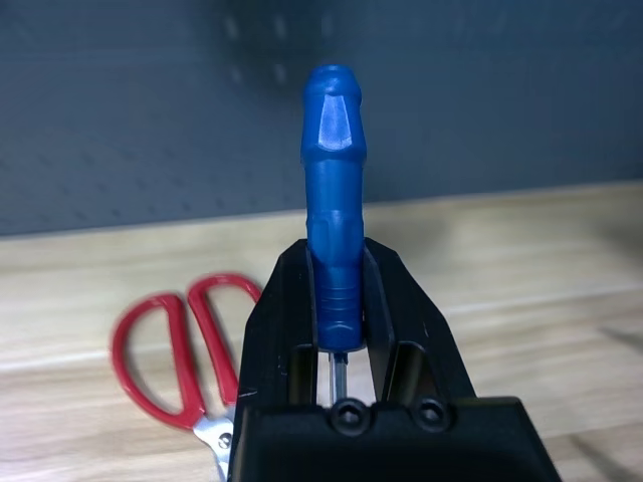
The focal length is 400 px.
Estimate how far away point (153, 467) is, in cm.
19.1
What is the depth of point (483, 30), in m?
0.208
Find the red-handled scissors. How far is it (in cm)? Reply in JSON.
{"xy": [213, 431], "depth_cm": 19.9}
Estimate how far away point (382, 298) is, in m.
0.101
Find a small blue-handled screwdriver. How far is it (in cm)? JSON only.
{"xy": [334, 145], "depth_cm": 11.6}
